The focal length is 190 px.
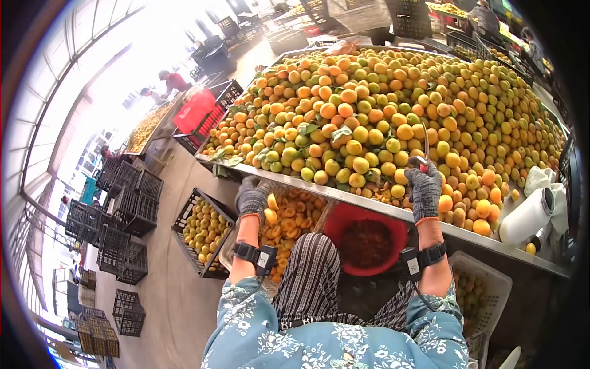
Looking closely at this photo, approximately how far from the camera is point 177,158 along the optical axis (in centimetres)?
201.4

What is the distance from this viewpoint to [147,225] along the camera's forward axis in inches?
62.87

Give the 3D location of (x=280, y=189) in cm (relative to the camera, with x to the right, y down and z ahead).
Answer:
(-7.0, -3.3, 99.7)

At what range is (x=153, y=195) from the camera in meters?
1.729

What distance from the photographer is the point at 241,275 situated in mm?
368

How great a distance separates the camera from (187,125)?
2.974ft

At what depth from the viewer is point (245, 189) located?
45.7cm

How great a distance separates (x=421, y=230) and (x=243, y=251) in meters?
0.369

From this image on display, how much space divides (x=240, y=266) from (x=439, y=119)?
738 mm

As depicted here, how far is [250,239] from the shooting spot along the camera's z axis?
1.336ft

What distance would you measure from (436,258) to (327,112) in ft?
1.641

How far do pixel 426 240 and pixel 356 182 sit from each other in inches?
9.73

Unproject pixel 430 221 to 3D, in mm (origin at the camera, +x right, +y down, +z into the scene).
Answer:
(252, 47, 281)

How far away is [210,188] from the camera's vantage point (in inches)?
56.50

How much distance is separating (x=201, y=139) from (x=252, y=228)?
0.823 m

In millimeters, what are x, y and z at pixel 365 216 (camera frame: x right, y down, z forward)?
(316, 89, 795)

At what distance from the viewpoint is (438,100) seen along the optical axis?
435 mm
